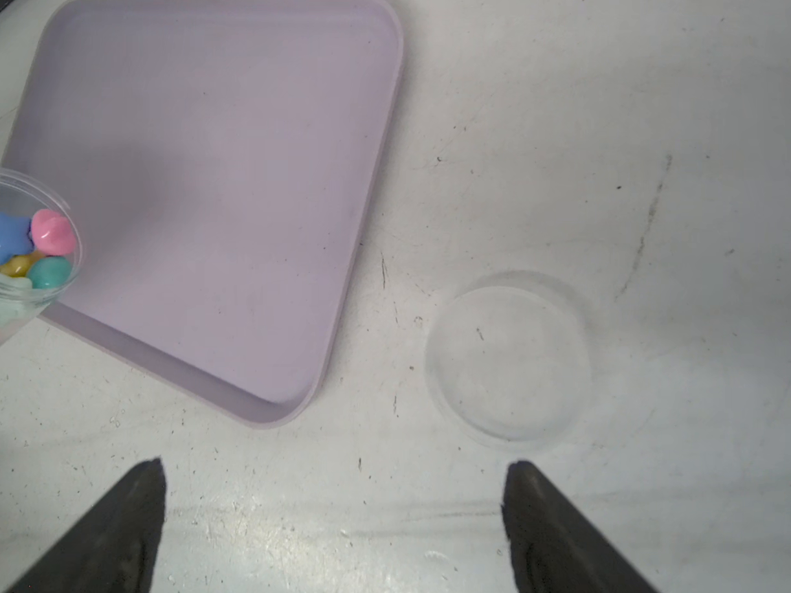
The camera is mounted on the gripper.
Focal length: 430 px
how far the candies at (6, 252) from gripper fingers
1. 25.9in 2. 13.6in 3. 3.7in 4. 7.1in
4
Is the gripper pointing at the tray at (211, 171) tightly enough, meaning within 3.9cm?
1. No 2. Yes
1
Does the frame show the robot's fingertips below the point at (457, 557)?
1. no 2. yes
1
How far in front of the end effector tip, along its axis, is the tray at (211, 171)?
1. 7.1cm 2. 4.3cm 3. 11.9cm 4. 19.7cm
4
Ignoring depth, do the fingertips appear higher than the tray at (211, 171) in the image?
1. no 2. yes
1
